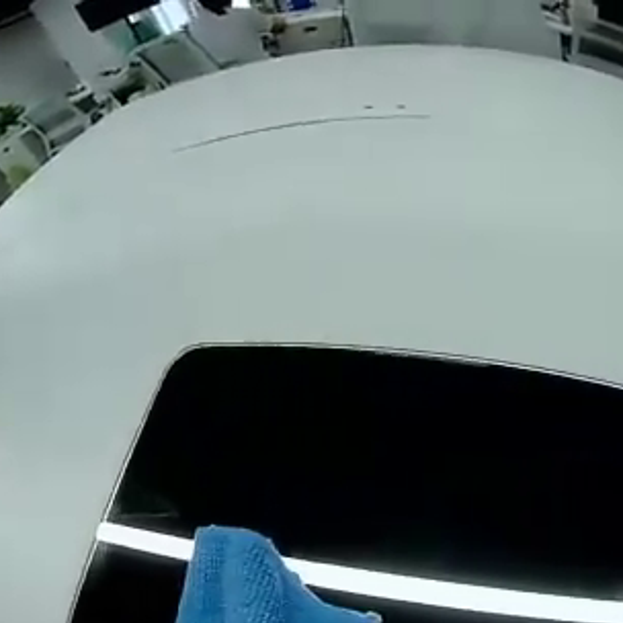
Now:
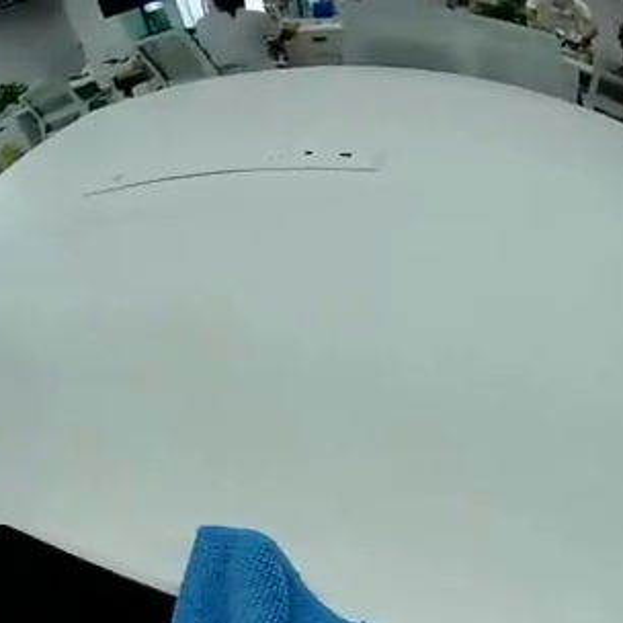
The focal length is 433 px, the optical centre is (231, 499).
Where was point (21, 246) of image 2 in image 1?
[114, 201]
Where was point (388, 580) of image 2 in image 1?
[550, 350]
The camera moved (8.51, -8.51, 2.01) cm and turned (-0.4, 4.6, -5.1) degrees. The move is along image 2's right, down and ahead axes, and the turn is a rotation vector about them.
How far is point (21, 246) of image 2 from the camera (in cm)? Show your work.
Same point in image 1: (114, 201)
Lens distortion: too large to triangulate
Estimated depth: about 34.7 cm
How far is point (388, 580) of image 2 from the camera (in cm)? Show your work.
Same point in image 1: (550, 350)
Lens distortion: too large to triangulate
Estimated depth: about 14.1 cm
